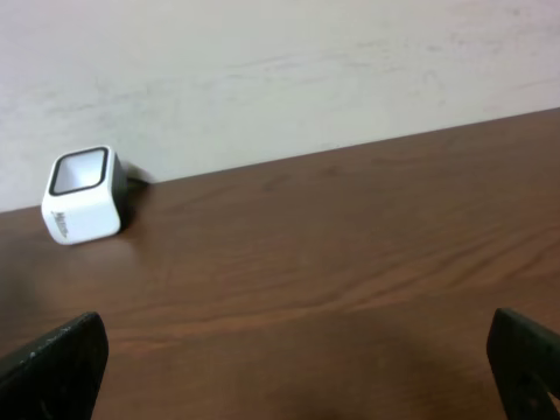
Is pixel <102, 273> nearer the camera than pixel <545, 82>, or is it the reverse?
pixel <102, 273>

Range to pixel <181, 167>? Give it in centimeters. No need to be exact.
62 centimeters

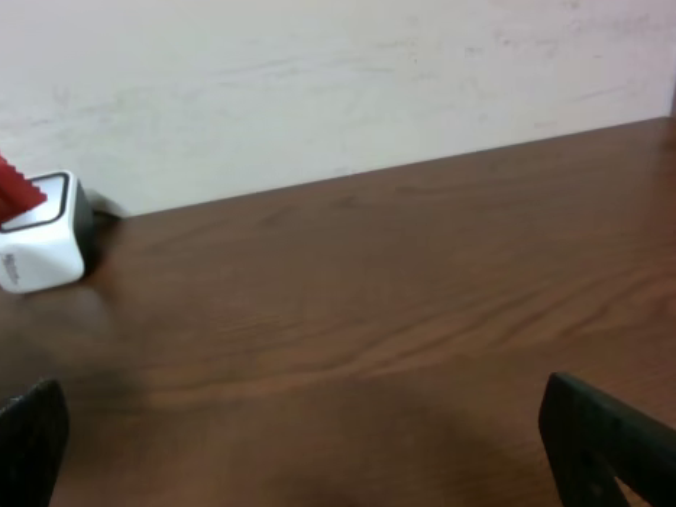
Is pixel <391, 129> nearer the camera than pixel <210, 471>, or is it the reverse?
pixel <210, 471>

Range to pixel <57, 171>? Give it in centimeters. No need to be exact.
51 centimeters

